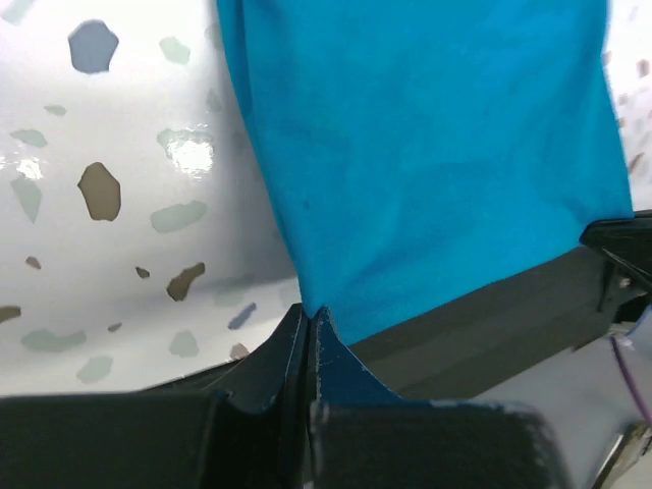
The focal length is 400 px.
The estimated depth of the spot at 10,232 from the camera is 5.0 in.
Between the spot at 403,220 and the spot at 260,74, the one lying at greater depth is the spot at 403,220.
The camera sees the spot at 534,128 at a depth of 8.8 in.
